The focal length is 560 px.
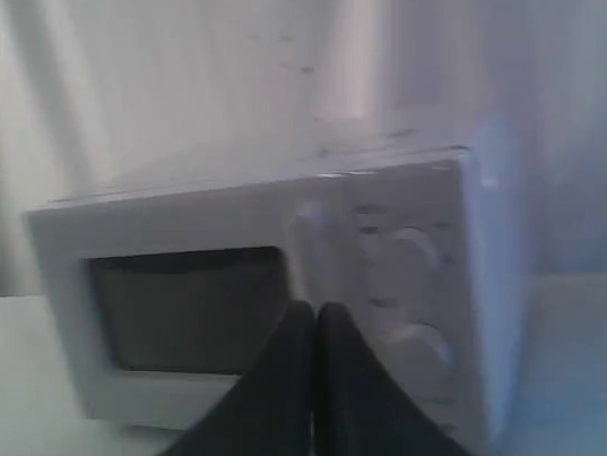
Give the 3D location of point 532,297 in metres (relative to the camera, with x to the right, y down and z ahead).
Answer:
(0.272, 0.081, 0.666)

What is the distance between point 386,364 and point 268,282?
116 mm

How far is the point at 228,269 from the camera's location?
1.568 feet

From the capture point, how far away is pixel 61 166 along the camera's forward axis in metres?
1.205

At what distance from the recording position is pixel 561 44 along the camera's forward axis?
658 millimetres

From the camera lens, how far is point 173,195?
1.528ft

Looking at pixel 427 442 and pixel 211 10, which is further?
pixel 211 10

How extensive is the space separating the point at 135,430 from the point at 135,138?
0.619 meters

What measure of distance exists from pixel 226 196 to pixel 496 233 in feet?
0.734

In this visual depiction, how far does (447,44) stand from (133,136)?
0.623 meters

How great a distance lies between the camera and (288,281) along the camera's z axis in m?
0.445

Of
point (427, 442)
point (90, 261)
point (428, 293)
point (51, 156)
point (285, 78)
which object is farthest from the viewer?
point (51, 156)

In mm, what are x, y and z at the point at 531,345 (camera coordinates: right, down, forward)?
(231, 118, 570)

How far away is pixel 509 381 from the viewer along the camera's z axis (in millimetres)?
483

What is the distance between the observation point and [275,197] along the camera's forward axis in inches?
16.41

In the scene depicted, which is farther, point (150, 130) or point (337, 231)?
point (150, 130)

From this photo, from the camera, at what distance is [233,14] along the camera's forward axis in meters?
0.877
